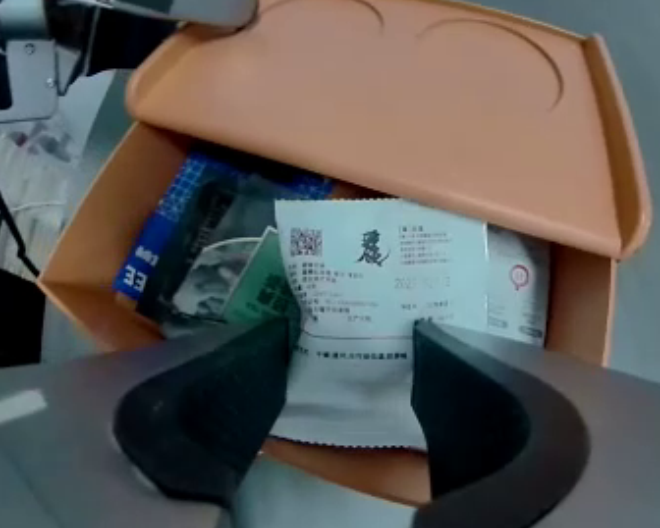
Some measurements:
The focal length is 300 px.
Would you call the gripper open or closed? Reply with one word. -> Open
Tell me the distance between the camera and the blue packet at [164, 230]. Tell me briefly. -> Maybe 6.3 in.
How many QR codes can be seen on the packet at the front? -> Just one
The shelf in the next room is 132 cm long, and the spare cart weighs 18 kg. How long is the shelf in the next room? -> 132 cm
Estimate depth: the orange box at [87, 265]. Tell me briefly. -> About 5.5 in from the camera.
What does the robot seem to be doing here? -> It seems to be putting a packet into a box or taking one out.
Estimate how far from the lens the white printed packet at [368, 281] is. Answer in a sentence. -> It's 4.2 in away.
Any idea how far the blue packet at [164, 230] is from the orange box at [87, 265]? Tell me briefly. -> 1.8 in or so.
